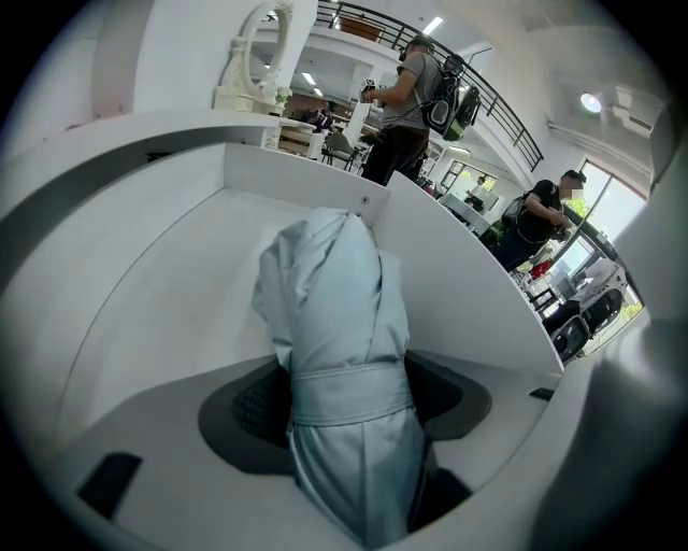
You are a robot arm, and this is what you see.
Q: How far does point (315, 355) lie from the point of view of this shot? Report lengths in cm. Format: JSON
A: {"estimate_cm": 7.8}
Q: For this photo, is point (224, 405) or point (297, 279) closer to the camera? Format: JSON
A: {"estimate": "point (224, 405)"}
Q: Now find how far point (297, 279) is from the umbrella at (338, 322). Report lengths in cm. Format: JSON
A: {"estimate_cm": 3.3}
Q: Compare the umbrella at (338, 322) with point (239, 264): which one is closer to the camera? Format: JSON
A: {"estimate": "umbrella at (338, 322)"}
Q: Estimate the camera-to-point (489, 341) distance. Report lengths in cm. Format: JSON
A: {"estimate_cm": 7.9}
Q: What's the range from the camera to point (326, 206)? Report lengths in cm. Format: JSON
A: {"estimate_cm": 27.4}
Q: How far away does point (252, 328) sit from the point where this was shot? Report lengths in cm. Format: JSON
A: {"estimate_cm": 11.4}
